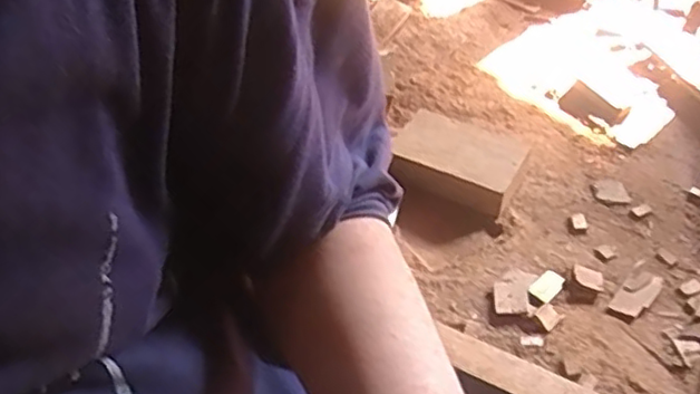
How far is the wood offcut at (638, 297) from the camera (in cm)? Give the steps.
Edge pixels: (615, 315), (660, 277)
Physical span ≈ 7.3 cm
Span in the image = √((660 - 615)² + (315 - 277)²) = 59 px
Focal length ≈ 700 px
Distance from the camera = focal length × physical span / span in the image = 700 × 7.3 / 59 = 86.6 cm
